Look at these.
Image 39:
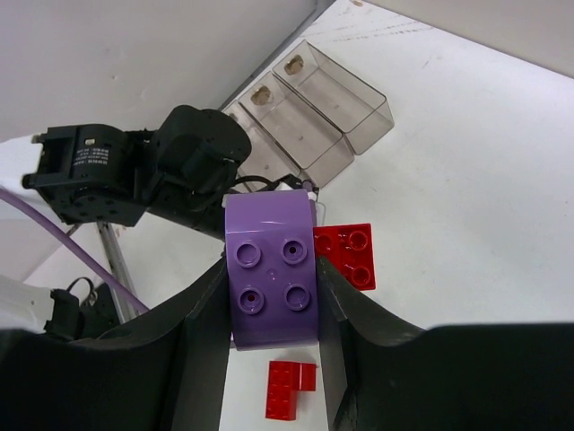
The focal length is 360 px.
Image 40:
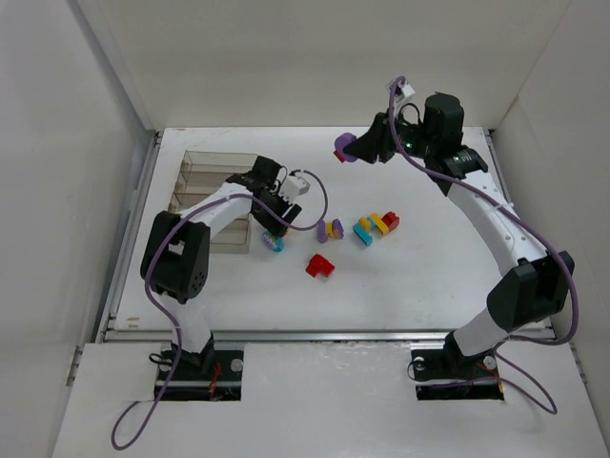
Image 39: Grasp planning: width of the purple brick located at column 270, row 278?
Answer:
0.032m
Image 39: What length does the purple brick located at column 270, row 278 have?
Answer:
0.057m
